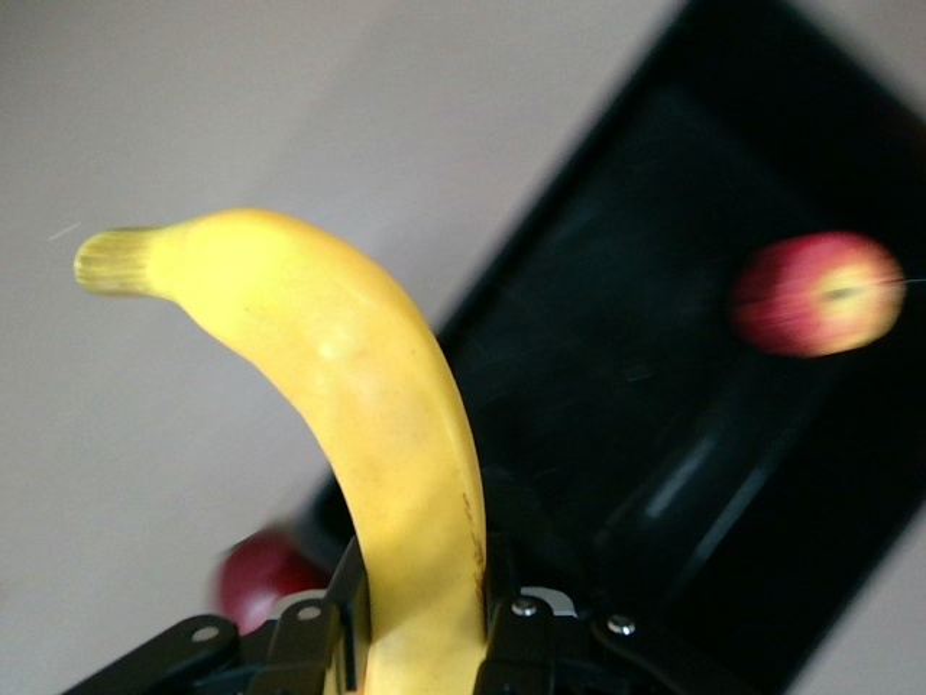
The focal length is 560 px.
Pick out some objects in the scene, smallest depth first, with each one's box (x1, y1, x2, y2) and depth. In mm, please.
red apple: [732, 232, 906, 358], 291 mm
red apple: [214, 528, 328, 634], 300 mm
black tray: [441, 0, 926, 694], 357 mm

